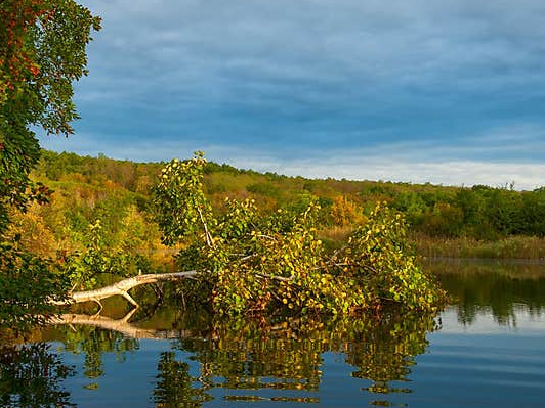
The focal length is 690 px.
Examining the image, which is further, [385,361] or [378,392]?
[385,361]

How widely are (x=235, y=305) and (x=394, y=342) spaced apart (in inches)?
212

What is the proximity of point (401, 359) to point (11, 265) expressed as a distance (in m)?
7.95

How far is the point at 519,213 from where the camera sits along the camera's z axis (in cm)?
6760

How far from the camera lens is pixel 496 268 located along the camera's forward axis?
48.1 metres

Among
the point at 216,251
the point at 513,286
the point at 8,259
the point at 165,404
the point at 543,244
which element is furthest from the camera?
the point at 543,244

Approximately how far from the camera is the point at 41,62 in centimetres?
1796

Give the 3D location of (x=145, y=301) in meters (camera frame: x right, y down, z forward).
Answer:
(-5.07, 3.90, 27.38)

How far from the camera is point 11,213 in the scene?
23456 mm

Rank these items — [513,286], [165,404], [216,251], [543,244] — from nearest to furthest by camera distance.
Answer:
[165,404] < [216,251] < [513,286] < [543,244]

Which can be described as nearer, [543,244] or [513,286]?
[513,286]

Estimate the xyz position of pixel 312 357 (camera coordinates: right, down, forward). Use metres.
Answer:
(0.83, 3.18, 14.32)

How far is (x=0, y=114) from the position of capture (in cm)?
1197

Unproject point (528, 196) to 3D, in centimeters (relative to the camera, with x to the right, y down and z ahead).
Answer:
(2579, -66, 7263)

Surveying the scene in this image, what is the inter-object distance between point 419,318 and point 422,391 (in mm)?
11114

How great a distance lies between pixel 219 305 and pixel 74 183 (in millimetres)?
59429

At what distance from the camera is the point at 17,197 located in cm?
1384

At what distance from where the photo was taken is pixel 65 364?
520 inches

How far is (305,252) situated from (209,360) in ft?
27.9

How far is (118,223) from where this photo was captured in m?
50.8

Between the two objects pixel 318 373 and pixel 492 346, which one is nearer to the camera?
pixel 318 373

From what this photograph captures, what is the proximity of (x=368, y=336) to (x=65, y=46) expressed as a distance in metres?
11.0

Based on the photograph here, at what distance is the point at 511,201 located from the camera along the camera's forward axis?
70.0 metres
